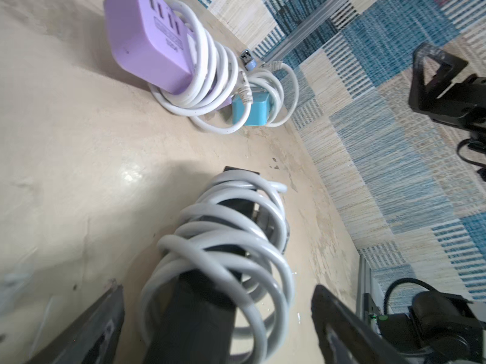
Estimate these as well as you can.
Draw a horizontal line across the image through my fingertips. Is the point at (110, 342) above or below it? In the image, the point at (110, 342) is below the fingertips.
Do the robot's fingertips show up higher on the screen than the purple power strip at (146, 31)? No.
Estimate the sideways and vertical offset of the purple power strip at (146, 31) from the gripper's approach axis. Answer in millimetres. You'd move 45mm left and 107mm up.
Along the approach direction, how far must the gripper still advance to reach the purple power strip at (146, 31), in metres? Looks like 0.089m.
